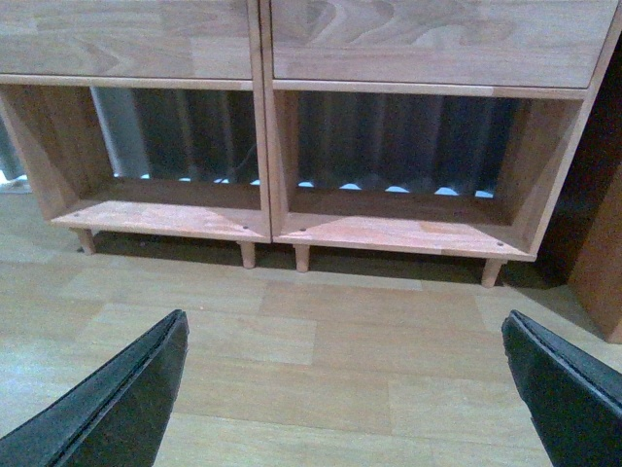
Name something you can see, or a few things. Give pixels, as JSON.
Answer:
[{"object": "dark panel", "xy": [603, 244]}]

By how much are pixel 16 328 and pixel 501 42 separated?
3.688 feet

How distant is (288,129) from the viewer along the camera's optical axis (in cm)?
91.6

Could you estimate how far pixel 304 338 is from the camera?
2.733 ft

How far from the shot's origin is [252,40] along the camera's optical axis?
2.270ft

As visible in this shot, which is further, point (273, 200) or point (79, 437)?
point (273, 200)

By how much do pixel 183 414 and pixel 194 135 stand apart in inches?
29.53

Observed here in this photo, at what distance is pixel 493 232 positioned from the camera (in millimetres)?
962

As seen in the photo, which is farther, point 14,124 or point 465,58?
point 14,124

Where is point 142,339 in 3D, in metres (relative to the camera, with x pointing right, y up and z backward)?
(-0.037, -0.022, -0.084)

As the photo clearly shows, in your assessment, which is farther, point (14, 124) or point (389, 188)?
point (389, 188)

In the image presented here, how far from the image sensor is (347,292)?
958 millimetres

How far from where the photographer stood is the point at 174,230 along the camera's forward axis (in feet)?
3.208

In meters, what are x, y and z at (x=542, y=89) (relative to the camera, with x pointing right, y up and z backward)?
(0.406, 0.259, -0.672)

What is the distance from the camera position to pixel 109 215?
3.394 feet

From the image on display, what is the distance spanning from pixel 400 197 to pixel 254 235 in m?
0.440

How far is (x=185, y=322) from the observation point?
0.100 meters

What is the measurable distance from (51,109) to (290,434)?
0.931 meters
